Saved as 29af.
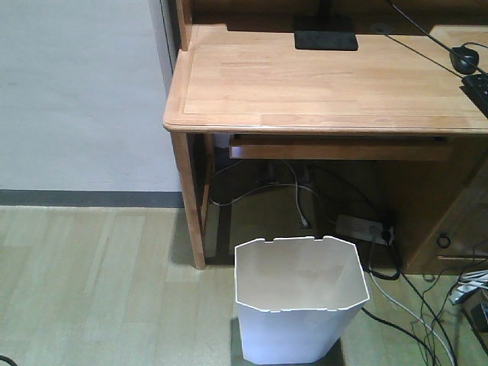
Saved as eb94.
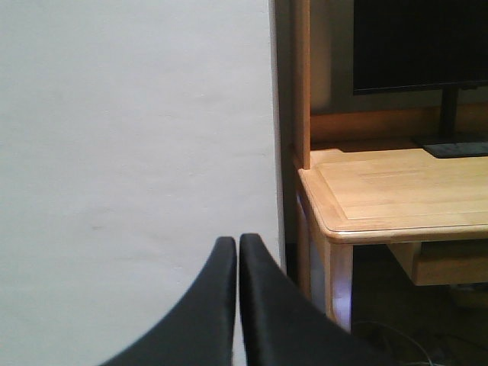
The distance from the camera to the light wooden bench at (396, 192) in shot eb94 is 70.8 centimeters.
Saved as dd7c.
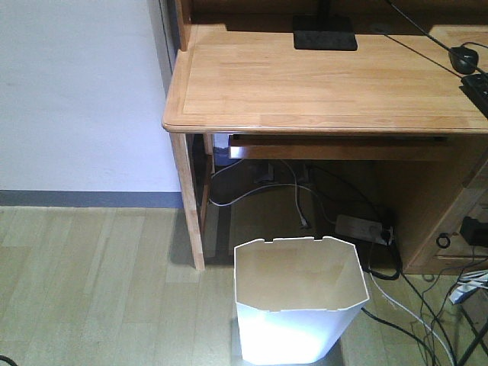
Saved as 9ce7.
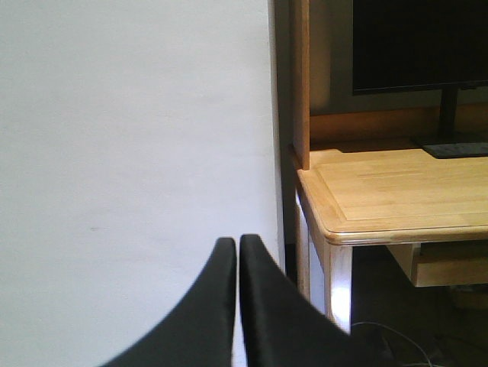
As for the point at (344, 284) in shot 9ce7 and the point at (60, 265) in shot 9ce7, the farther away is the point at (60, 265) in shot 9ce7.
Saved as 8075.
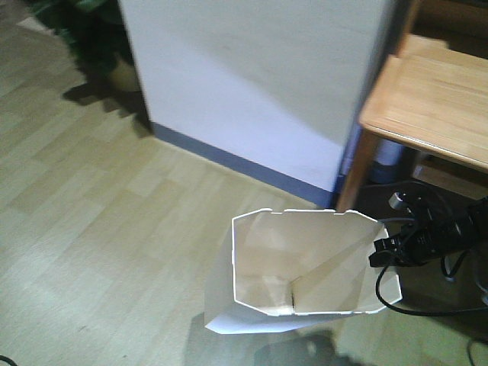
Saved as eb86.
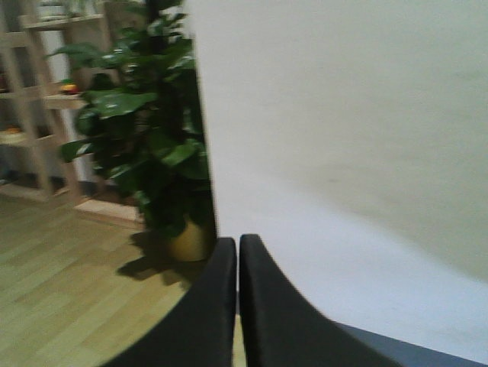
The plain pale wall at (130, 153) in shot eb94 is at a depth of 85.5 centimeters.
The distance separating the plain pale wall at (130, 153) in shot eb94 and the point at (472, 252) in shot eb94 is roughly 68.2 centimeters.
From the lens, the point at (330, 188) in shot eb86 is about 91.9 centimeters away.
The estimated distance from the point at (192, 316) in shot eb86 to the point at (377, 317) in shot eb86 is 101.7 centimeters.
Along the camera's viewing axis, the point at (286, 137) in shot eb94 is 103.5 centimeters out.
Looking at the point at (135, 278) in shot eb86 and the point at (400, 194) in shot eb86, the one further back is the point at (135, 278) in shot eb86.
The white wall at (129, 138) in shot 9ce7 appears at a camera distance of 84.4 centimeters.
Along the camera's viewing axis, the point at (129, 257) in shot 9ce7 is 94.6 centimeters out.
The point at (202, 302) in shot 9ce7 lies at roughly 8.0 centimeters from the camera.
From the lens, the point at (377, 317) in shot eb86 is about 95.3 centimeters away.
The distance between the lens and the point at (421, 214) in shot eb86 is 89.2 centimeters.
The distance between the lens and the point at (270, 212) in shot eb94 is 89.7 centimeters.
